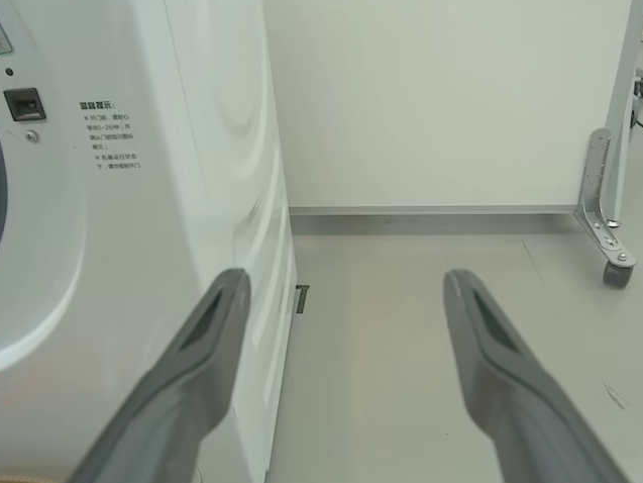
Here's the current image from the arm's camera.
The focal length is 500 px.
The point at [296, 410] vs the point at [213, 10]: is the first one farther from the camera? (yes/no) Yes.
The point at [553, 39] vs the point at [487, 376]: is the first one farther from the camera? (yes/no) Yes.
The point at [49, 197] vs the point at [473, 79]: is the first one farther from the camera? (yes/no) No.
